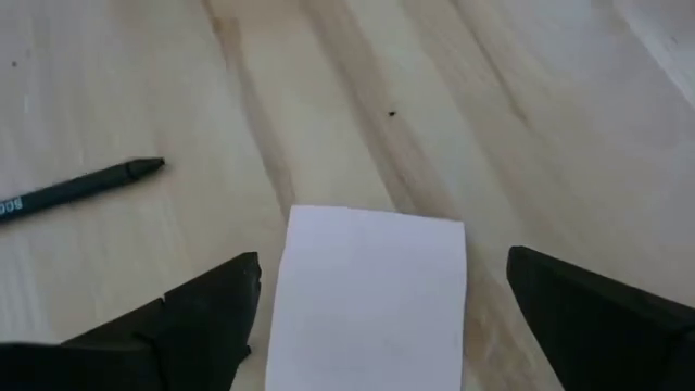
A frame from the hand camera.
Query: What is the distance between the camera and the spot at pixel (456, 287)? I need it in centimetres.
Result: About 14.5 cm from the camera.
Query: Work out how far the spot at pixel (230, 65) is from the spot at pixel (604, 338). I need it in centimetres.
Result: Somewhere around 18.3 cm.
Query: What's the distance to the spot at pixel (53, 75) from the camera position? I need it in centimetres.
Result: Approximately 18.5 cm.
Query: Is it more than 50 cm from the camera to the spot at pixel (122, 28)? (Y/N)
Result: N
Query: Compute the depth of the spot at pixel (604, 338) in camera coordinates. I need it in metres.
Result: The camera is 0.071 m from the spot at pixel (604, 338).
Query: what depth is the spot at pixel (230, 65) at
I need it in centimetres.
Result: Estimated at 17.8 cm.
